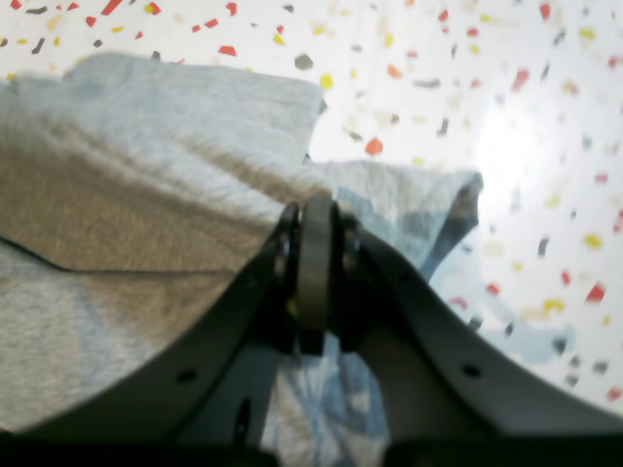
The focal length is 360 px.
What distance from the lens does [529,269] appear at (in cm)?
22.1

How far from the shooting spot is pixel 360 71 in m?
0.253

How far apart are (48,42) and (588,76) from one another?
1.303ft

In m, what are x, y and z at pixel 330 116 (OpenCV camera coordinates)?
(0.014, -0.082, 0.250)

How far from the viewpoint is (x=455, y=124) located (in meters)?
0.242

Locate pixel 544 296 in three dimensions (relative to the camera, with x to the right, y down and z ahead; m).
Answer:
(0.146, 0.039, 0.217)

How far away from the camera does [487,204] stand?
0.758 feet

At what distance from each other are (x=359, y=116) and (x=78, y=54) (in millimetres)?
215

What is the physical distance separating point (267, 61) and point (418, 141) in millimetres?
124

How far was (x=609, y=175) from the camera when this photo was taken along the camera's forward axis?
226 millimetres

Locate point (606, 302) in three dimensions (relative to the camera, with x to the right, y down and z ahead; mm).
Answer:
(183, 43, 212)

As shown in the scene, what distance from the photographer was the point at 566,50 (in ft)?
0.804

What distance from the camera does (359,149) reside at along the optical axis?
9.58 inches

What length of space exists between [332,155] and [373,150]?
2.8cm

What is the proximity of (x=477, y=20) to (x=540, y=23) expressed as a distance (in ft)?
0.149

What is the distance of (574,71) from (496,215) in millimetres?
121

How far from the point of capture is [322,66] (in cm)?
25.8

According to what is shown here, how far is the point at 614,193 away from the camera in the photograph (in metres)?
0.223
